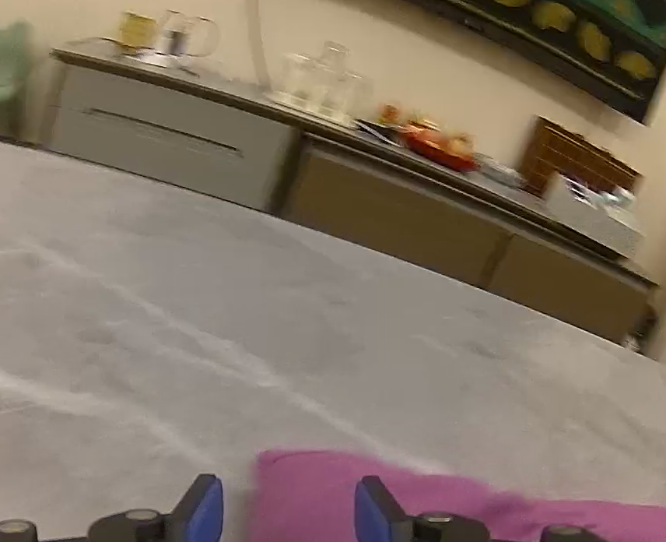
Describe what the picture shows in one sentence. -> A robot gripper is held over a grey marbled surface with a pink cloth on it, with a long low cabinet holding assorted items against the wall behind.
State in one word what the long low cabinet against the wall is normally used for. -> Storage
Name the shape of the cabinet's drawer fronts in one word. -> Rectangular
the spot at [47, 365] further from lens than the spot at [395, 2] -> no
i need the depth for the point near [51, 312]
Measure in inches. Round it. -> Looks like 11 inches.
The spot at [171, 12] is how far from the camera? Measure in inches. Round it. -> It's roughly 59 inches from the lens.
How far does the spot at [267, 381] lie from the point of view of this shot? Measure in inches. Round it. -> About 13 inches from the camera.
